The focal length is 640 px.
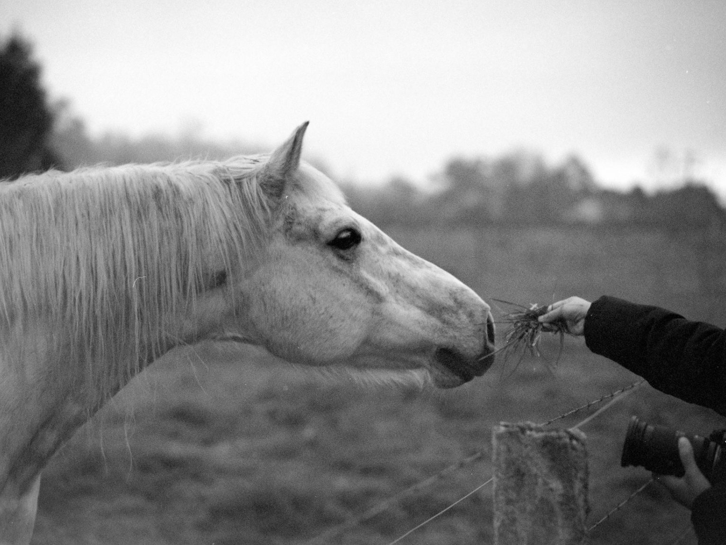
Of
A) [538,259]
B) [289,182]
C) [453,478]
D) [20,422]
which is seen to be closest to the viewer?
[20,422]

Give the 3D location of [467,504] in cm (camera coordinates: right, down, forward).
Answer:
(79, 174, 480)

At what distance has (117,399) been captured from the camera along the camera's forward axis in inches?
94.9

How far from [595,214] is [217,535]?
56.7 ft

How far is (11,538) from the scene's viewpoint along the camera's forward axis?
6.62ft

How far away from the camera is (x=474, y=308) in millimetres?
2363

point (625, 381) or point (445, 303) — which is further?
point (625, 381)

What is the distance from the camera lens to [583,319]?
2.08m

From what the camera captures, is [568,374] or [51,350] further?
[568,374]

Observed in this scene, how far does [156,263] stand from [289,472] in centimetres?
380

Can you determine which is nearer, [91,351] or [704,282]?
[91,351]

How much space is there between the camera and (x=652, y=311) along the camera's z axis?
1.93 m

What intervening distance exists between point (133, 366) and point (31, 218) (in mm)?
586

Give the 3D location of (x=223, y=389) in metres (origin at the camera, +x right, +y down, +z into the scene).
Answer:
(-1.75, 1.47, 7.94)

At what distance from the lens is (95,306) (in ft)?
6.60

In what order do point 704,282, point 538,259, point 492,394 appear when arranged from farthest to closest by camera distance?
point 538,259 → point 704,282 → point 492,394

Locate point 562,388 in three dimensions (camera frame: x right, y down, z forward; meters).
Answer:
(2.32, 1.34, 7.44)

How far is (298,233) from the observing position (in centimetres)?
228

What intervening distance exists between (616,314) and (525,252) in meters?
17.2

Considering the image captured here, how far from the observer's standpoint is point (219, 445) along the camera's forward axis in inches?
242

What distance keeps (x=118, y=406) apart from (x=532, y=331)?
63.7 inches

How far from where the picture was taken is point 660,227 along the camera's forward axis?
1448 centimetres

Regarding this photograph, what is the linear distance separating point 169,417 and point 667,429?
5.94 meters
